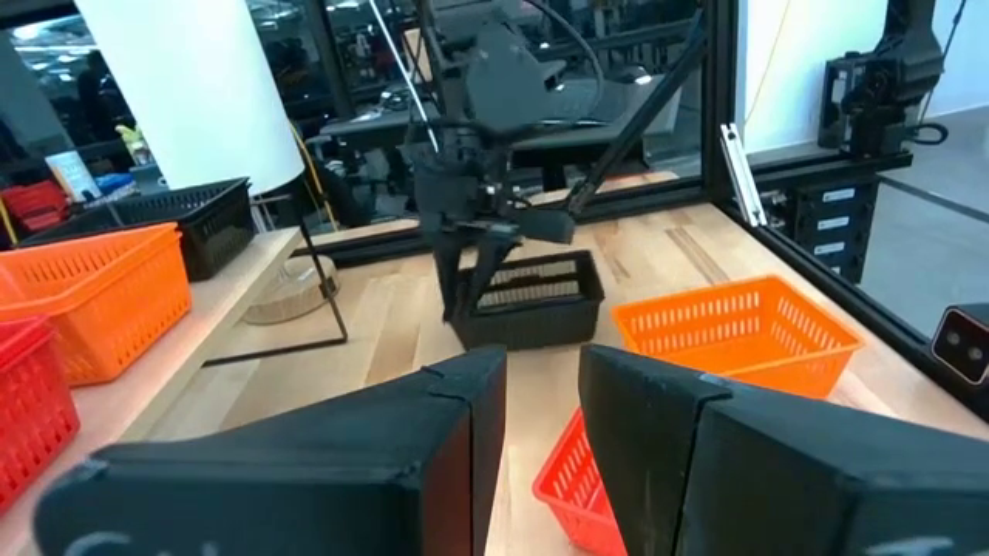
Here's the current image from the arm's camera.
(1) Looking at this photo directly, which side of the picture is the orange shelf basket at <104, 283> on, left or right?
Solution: left
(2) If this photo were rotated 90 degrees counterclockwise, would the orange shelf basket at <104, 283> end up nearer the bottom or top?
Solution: bottom
